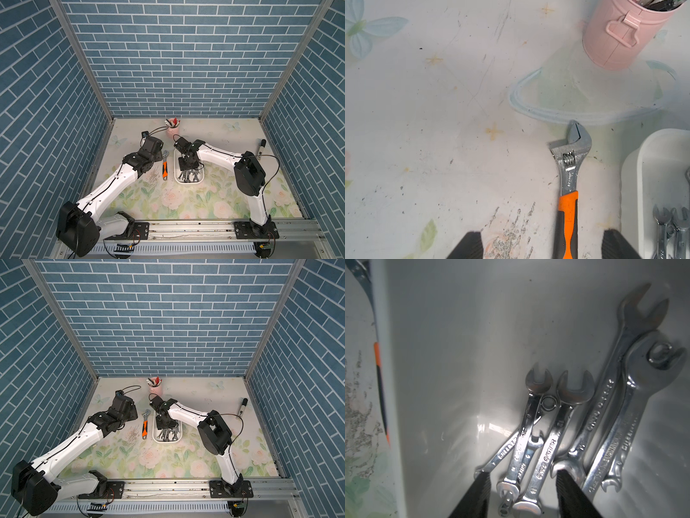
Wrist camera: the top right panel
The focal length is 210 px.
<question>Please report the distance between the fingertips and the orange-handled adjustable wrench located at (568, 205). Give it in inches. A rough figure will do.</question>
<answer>approximately 7 inches</answer>
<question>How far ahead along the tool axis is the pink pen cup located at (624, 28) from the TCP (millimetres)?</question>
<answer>approximately 218 millimetres</answer>
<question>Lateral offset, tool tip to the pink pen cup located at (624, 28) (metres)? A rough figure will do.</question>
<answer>0.10 metres to the right</answer>
